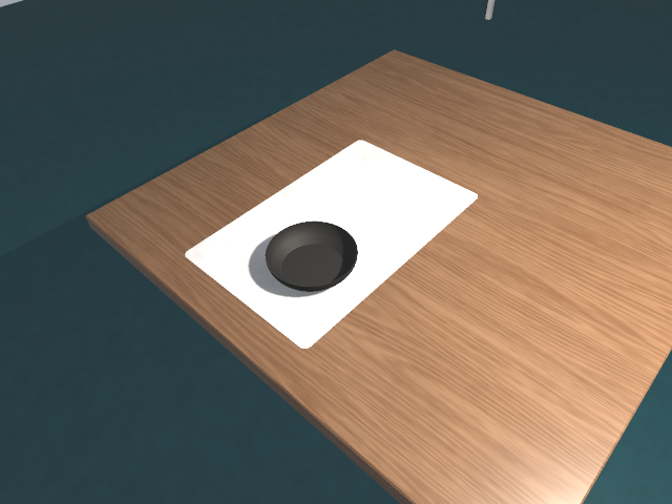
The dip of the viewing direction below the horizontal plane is 45°.
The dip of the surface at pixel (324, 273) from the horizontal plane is 0°.
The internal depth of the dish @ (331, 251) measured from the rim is 0.029m.
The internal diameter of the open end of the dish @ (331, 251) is 0.130m.
